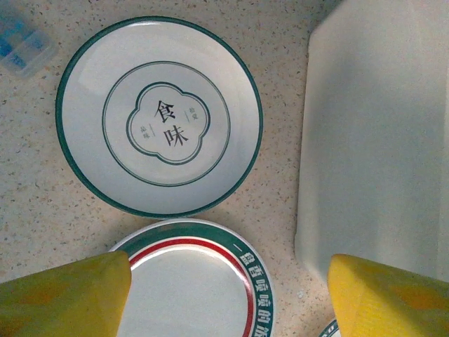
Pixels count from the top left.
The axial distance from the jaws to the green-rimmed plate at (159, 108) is 19 cm.
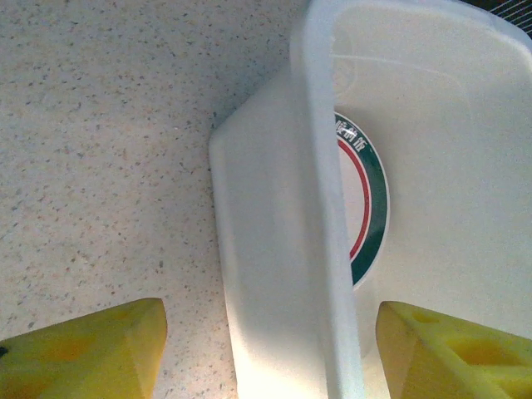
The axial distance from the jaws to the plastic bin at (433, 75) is 19 cm.
